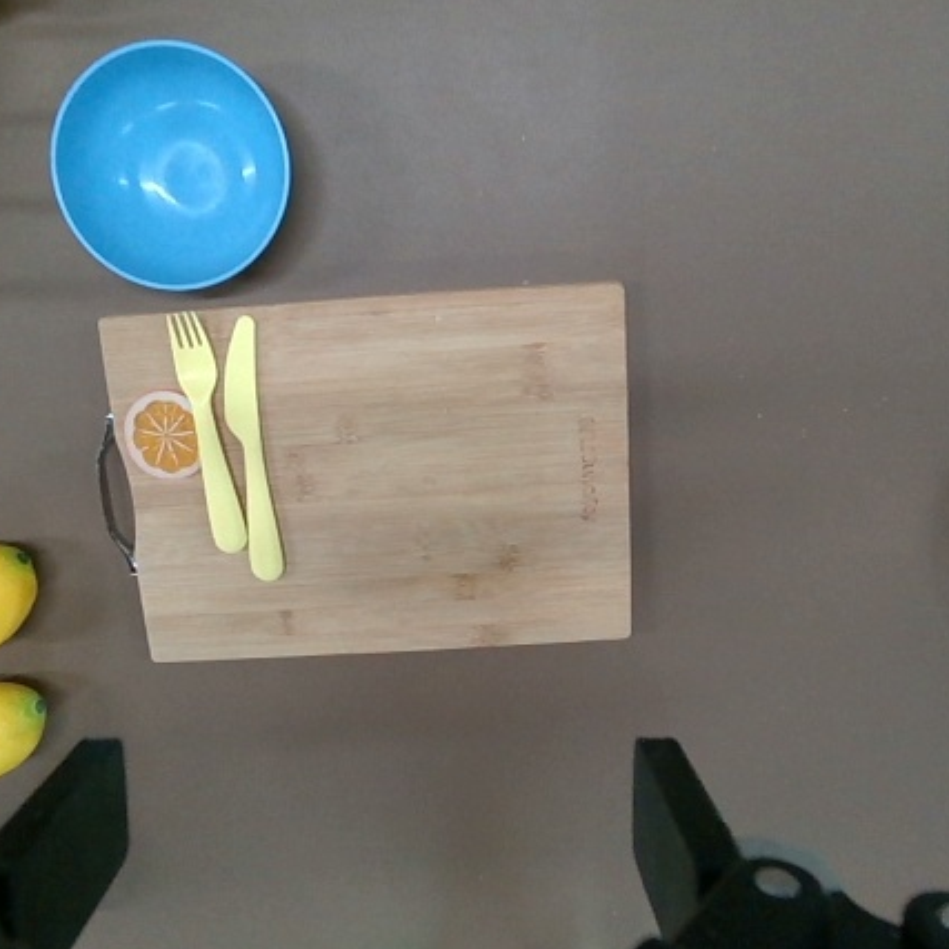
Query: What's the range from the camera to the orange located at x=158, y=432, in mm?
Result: Approx. 551 millimetres
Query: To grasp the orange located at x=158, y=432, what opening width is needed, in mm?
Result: Approx. 45 millimetres
